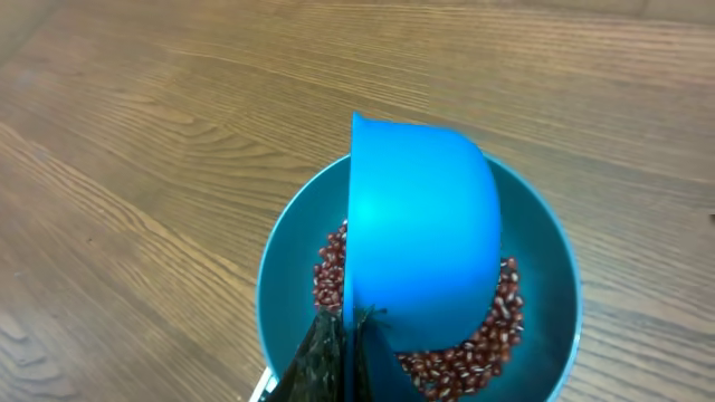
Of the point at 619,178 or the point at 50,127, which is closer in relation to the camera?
the point at 619,178

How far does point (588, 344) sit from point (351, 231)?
23.2 cm

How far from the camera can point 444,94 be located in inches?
13.90

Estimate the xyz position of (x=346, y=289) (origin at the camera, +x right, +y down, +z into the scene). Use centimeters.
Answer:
(-0.2, 2.3, 9.3)

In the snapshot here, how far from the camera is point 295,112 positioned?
1.295ft

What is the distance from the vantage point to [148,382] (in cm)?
31.1

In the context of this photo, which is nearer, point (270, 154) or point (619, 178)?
point (619, 178)

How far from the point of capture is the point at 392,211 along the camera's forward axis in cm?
9.7

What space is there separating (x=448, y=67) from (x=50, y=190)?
0.497 m

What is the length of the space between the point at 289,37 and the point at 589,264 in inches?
15.72

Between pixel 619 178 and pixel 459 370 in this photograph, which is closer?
pixel 459 370

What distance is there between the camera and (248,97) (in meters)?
0.423

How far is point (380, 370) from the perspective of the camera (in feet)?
0.206

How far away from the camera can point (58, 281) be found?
38.4 cm

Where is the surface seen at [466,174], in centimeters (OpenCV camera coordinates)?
(3.2, -0.7, 10.4)

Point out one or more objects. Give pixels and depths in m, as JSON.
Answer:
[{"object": "bowl", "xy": [549, 278], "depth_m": 0.191}]

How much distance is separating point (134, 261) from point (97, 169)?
6.06 inches

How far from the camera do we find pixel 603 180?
28.1cm
